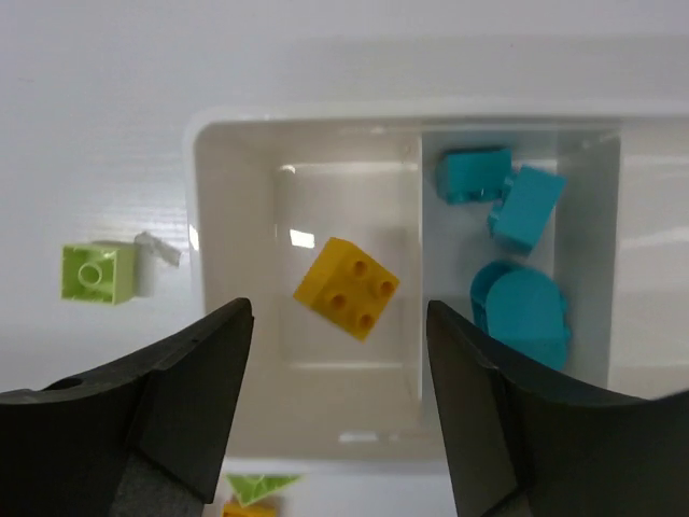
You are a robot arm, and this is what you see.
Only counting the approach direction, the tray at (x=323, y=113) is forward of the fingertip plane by five centimetres.
